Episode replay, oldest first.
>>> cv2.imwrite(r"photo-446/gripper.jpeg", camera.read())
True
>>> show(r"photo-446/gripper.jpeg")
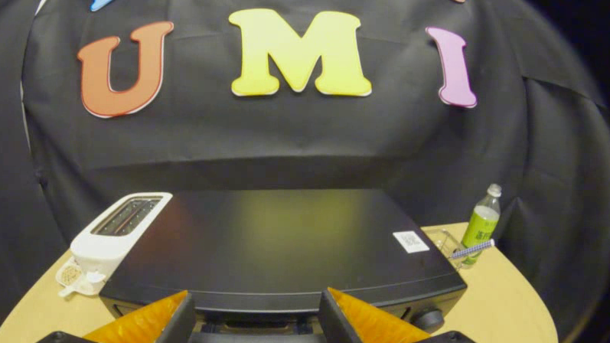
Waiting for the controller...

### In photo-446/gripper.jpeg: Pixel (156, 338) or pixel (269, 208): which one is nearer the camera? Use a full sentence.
In the depth comparison of pixel (156, 338) and pixel (269, 208), the closer one is pixel (156, 338).

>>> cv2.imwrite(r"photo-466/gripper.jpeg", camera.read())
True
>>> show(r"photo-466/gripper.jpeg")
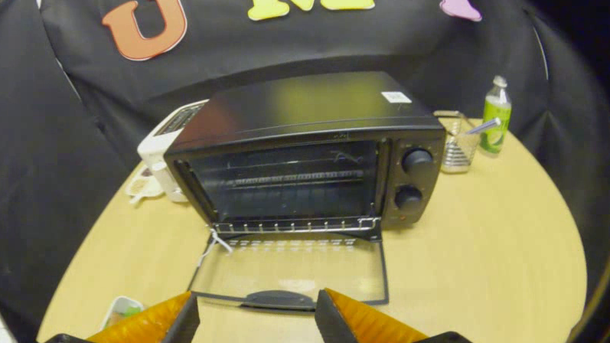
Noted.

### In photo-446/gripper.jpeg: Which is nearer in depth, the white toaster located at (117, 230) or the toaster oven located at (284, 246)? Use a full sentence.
When the white toaster located at (117, 230) and the toaster oven located at (284, 246) are compared by distance to the camera, the closer is the toaster oven.

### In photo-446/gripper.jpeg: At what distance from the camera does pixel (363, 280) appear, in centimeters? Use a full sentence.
Measured from the camera, pixel (363, 280) is 18 cm away.

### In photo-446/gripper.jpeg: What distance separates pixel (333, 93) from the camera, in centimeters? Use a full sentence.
In camera coordinates, pixel (333, 93) has a depth of 59 cm.

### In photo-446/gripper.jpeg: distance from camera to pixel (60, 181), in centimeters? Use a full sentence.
The picture puts pixel (60, 181) at a depth of 46 cm.

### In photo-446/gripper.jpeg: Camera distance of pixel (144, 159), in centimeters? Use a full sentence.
The camera depth at pixel (144, 159) is 52 cm.

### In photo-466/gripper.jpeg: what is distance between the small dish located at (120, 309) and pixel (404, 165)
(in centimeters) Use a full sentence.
The straight-line distance between the small dish located at (120, 309) and pixel (404, 165) is 43 cm.

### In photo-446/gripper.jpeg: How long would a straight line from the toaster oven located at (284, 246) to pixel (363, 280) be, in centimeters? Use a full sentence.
Measured point to point, the toaster oven located at (284, 246) and pixel (363, 280) are 8 cm apart.

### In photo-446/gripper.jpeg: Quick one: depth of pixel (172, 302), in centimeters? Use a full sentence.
Pixel (172, 302) appears at a camera distance of 11 cm.

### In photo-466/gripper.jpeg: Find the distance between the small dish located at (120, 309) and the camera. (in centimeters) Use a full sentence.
Relative to the camera, the small dish located at (120, 309) sits at a depth of 21 cm.

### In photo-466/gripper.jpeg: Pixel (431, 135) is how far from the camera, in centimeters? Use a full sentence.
Seen from the camera, pixel (431, 135) lies at a depth of 24 cm.

